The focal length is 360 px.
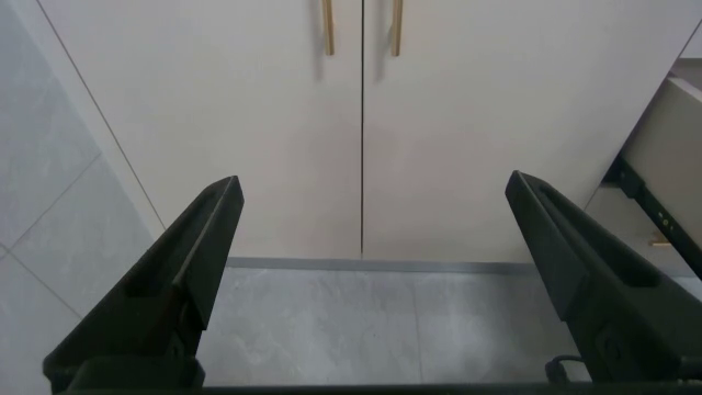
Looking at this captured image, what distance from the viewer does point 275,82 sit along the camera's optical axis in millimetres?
511

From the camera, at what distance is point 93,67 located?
1.627 ft

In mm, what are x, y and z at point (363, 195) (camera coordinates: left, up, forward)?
(-23, 13, 670)

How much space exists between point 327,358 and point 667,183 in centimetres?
67.8

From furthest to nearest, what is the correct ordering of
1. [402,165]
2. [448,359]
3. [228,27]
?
1. [448,359]
2. [402,165]
3. [228,27]

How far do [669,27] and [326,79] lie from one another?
43.8cm

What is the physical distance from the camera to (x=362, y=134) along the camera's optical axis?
0.572m

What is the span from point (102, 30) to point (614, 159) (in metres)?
0.786

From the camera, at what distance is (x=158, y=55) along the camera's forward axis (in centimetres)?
48.4

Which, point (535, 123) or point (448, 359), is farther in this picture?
point (448, 359)

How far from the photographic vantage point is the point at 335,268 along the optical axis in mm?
938

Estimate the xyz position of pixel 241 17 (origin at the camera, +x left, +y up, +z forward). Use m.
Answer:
(0.137, 0.234, 0.447)

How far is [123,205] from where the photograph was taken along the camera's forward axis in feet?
2.170

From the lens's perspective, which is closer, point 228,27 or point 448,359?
point 228,27

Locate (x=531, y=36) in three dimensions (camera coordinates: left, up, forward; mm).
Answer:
(-230, 212, 454)

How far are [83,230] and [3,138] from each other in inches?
7.09

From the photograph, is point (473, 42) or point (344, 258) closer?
point (473, 42)

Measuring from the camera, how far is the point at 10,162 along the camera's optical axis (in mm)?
449

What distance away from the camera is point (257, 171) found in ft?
2.068

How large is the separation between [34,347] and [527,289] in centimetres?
96.2

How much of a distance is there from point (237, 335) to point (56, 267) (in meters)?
0.399

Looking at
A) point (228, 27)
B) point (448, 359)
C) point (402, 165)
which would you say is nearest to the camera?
point (228, 27)

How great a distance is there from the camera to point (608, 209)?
0.663 m
